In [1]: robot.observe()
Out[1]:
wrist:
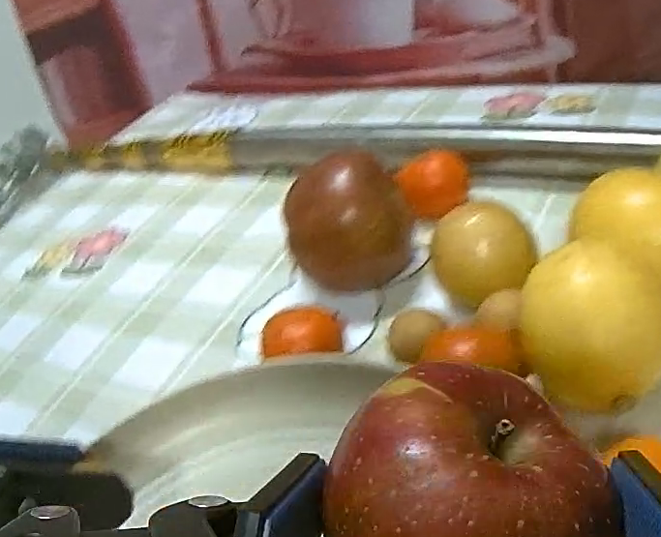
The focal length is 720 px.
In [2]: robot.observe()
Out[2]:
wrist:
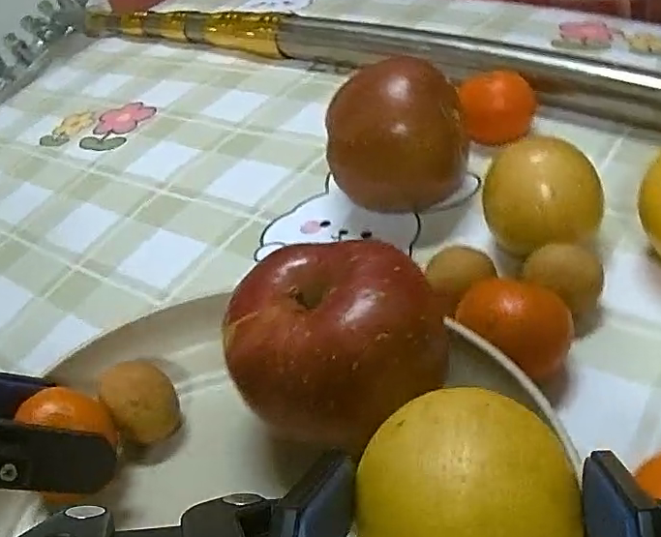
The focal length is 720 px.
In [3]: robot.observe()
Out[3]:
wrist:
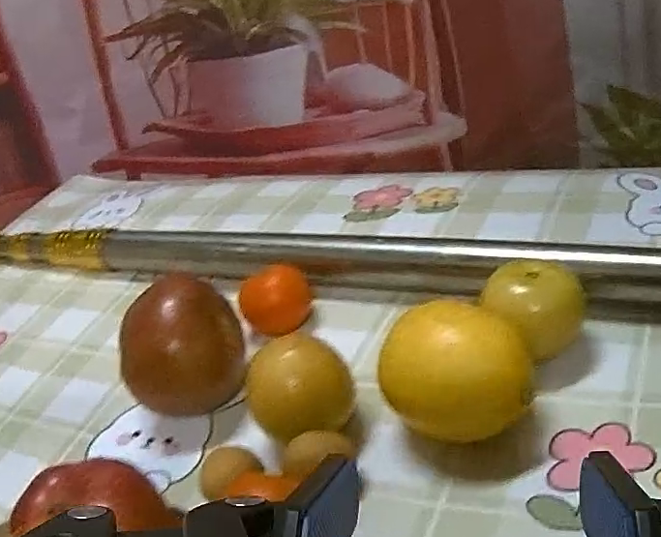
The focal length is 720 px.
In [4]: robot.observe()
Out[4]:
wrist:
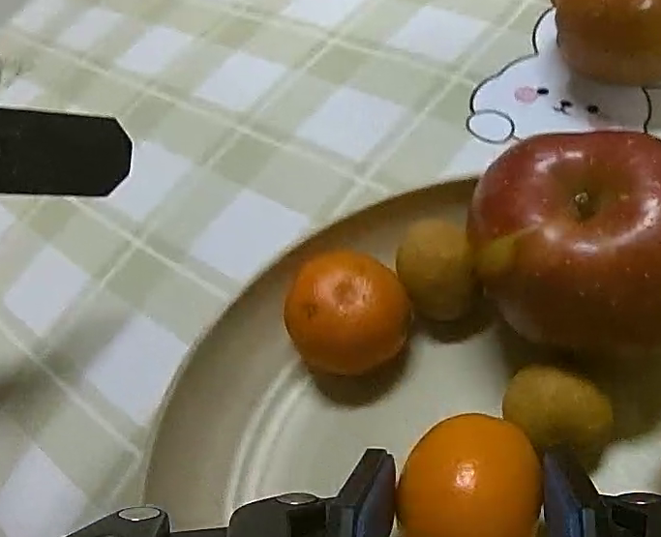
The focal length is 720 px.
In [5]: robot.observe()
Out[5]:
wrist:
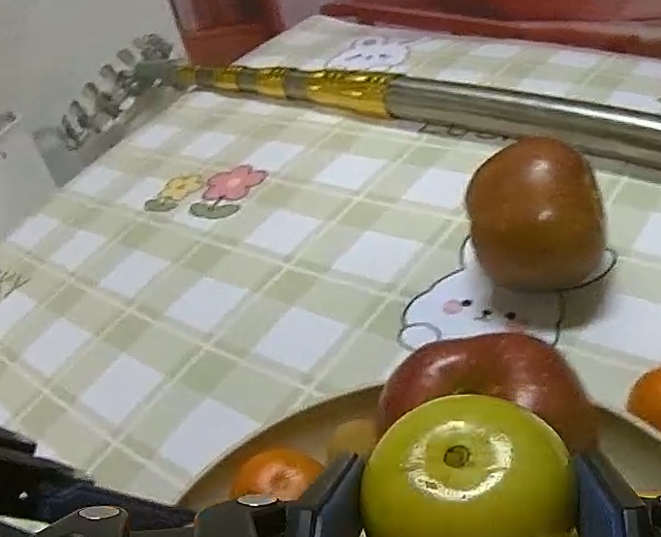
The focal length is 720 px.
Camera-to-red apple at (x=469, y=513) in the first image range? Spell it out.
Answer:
Eleven centimetres.
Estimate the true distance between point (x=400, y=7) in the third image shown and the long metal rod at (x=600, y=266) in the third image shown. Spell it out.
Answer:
Forty-two centimetres.
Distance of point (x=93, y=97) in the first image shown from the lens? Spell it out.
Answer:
Ninety-five centimetres.
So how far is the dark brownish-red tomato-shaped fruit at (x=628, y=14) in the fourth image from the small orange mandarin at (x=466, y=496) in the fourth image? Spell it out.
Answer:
Eighteen centimetres.
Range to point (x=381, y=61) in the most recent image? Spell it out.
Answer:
Fifty-six centimetres.
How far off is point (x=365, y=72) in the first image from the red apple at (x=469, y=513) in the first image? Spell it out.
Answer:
Seventy-two centimetres.
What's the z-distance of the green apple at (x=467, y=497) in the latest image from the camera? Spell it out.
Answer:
Twelve centimetres.
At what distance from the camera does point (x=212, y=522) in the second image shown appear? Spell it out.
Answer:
Ten centimetres.
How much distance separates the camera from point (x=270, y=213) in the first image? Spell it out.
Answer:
Forty-five centimetres.
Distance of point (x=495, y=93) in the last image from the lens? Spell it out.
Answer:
Forty-one centimetres.
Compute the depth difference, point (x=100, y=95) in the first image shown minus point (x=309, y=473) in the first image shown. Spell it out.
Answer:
Eighty-two centimetres.
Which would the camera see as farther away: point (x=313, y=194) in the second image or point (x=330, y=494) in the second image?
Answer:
Point (x=313, y=194) in the second image.
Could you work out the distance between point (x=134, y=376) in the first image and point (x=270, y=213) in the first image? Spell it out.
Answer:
Fifteen centimetres.
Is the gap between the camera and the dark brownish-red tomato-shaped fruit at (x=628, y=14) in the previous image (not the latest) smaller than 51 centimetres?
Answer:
Yep.
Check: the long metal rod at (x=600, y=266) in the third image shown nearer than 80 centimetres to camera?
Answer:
Yep.
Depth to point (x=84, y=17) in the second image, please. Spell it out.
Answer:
Sixty-one centimetres.
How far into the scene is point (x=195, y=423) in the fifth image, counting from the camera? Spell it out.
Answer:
Thirty-one centimetres.
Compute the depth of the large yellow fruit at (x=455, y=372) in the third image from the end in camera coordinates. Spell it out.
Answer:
Twenty-six centimetres.
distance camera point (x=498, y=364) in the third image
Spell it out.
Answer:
Twenty-six centimetres.
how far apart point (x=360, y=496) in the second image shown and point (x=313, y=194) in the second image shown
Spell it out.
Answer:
Twenty-two centimetres.
